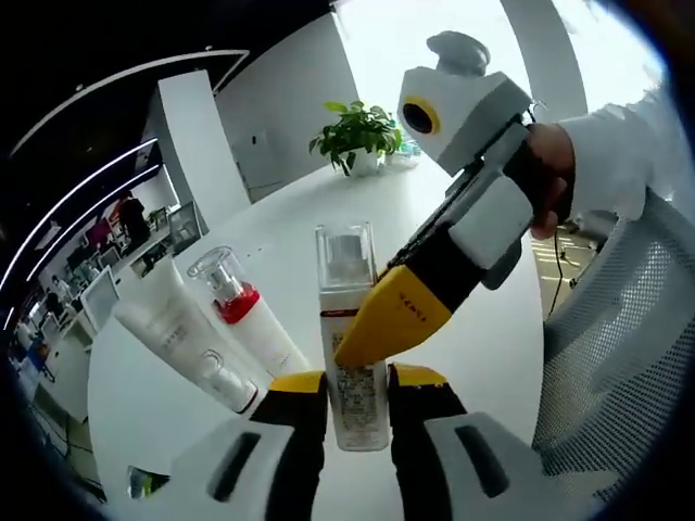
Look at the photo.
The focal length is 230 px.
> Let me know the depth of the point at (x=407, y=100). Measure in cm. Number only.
10.7
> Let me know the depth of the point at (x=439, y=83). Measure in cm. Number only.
8.4
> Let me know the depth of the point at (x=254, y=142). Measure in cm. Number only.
282.5
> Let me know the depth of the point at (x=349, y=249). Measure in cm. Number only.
10.1
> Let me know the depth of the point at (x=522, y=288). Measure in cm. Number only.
23.9
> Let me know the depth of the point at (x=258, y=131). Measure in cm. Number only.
270.6
